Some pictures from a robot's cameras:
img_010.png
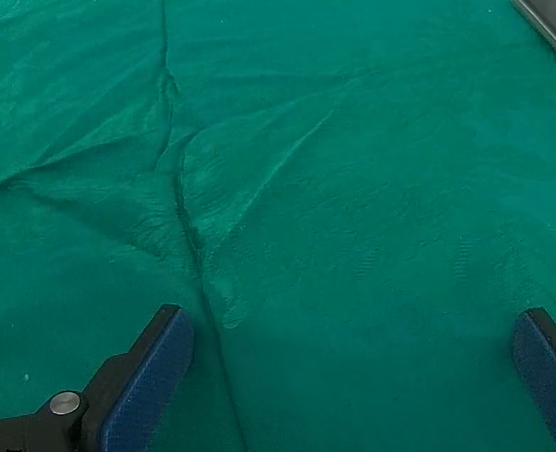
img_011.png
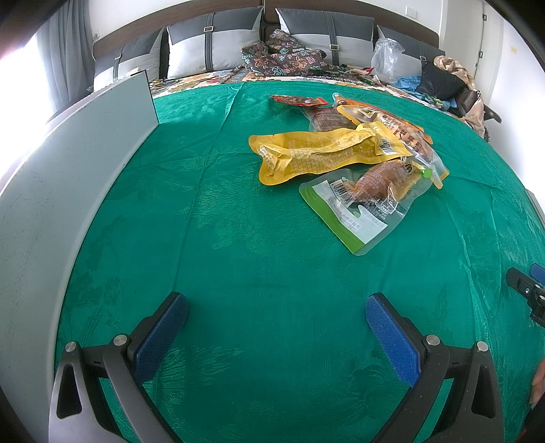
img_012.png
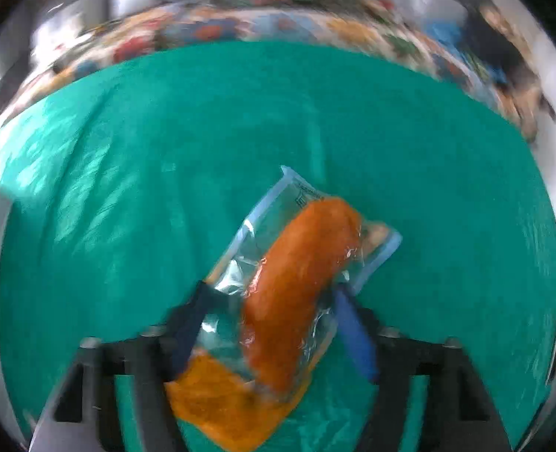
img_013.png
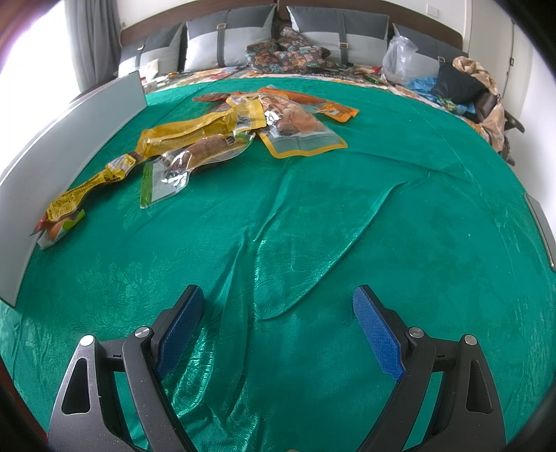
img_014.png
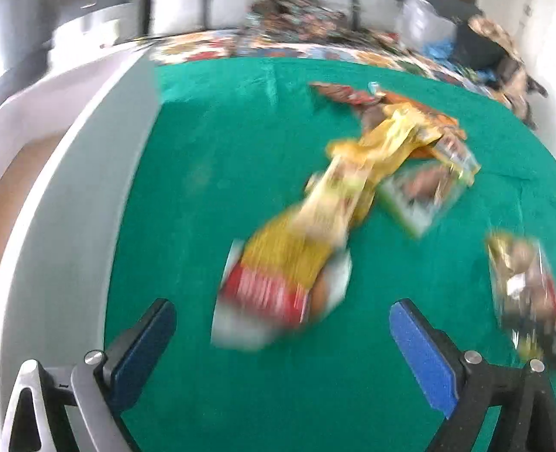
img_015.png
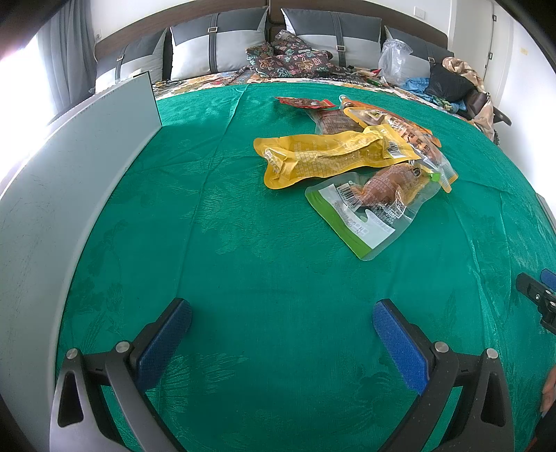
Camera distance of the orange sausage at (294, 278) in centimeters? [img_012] 10.7
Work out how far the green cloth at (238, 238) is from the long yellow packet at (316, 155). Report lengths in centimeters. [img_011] 9.2
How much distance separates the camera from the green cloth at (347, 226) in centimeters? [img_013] 14.8
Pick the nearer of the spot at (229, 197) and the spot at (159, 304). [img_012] spot at (159, 304)
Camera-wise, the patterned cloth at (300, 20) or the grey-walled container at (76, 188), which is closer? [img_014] grey-walled container
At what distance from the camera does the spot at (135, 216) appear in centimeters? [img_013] 16.1
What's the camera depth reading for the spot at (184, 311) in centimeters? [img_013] 8.8
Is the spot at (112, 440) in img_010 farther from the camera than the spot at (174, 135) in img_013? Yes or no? no
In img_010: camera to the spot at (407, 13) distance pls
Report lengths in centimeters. 20.9
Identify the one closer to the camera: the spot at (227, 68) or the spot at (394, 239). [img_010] spot at (394, 239)
